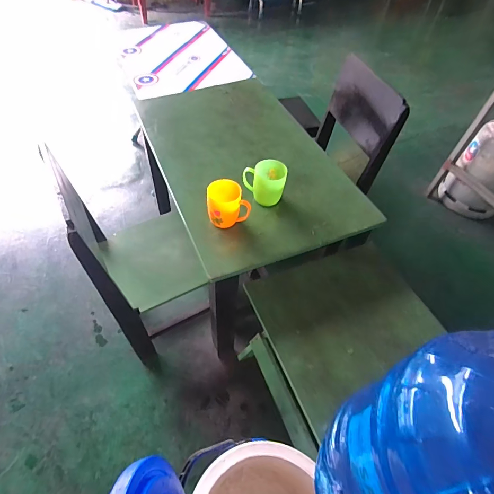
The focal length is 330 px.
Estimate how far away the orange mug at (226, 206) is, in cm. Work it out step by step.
Opposite edges: (226, 178), (226, 228)
Actual size ≈ 12.3 cm
Size in the image = 228 − 178 = 50 px
Distance from the camera = focal length × actual size ÷ size in the image = 330 × 12.3 ÷ 50 = 81.2 cm
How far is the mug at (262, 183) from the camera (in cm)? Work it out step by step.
Opposite edges: (266, 159), (266, 207)
Actual size ≈ 12.6 cm
Size in the image = 207 − 159 = 48 px
Distance from the camera = focal length × actual size ÷ size in the image = 330 × 12.6 ÷ 48 = 86.6 cm
